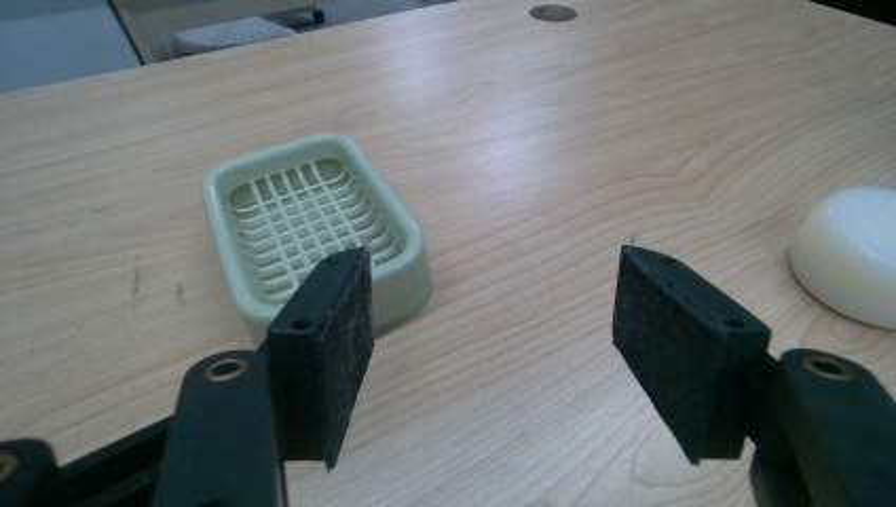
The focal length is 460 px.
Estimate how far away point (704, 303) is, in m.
0.076
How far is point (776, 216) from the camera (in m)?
0.255
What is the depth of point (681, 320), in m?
0.077
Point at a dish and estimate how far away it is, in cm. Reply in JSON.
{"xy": [318, 227], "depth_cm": 23.7}
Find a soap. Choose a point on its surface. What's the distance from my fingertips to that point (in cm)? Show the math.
Where the fingertips would meet: at (487, 284), depth ≈ 11.4 cm
Soap: at (852, 254), depth ≈ 19.3 cm
Ahead = object depth - fingertip depth = 19.3 - 11.4 = 7.9 cm
Right of the fingertips ≈ 16.2 cm
Down from the fingertips ≈ -0.7 cm
Straight-line distance = sqrt(ahead^2 + right^2 + down^2) = sqrt(7.9^2 + 16.2^2 + (-0.7)^2) = 18.0 cm
